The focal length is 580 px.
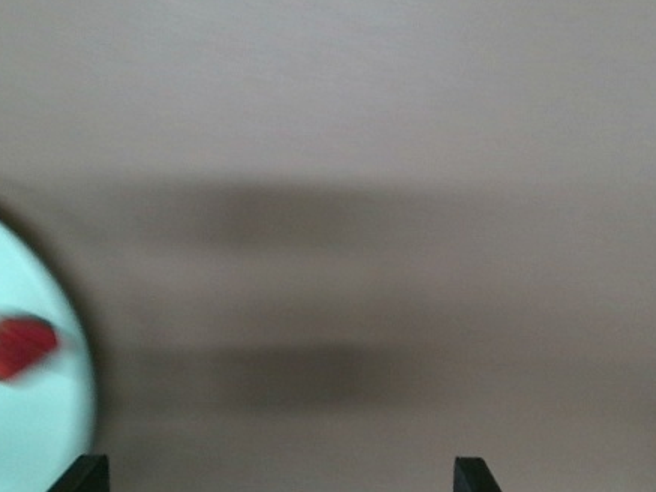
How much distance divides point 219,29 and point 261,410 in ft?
0.596

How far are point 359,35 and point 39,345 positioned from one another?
19.7cm

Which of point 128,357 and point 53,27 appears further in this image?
point 128,357

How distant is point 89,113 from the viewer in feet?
0.833

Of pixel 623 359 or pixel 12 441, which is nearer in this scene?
pixel 12 441

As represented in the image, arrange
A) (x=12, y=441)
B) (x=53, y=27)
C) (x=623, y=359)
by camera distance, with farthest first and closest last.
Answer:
(x=623, y=359) > (x=12, y=441) > (x=53, y=27)

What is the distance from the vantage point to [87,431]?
28.8cm

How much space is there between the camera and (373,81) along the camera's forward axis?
0.259 m

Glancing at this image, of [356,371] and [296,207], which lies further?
[356,371]

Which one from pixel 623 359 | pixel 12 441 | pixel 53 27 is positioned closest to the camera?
pixel 53 27

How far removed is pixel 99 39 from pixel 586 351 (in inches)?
10.79

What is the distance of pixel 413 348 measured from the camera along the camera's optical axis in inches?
11.39

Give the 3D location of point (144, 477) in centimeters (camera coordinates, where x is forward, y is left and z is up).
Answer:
(29.7, 9.5, -12.0)

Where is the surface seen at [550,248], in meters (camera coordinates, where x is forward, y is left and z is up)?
(0.282, -0.107, -0.001)

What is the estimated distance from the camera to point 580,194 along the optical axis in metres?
0.277

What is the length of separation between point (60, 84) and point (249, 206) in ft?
0.319

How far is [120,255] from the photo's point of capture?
26.9 cm

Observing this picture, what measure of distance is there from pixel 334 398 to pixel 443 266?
8.6 centimetres

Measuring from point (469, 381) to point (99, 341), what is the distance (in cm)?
18.4

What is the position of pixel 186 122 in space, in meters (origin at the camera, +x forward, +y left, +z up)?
(0.258, 0.063, 0.055)

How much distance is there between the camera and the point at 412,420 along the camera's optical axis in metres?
0.299

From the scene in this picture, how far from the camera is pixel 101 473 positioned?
0.143m

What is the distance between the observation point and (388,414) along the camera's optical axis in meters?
0.297
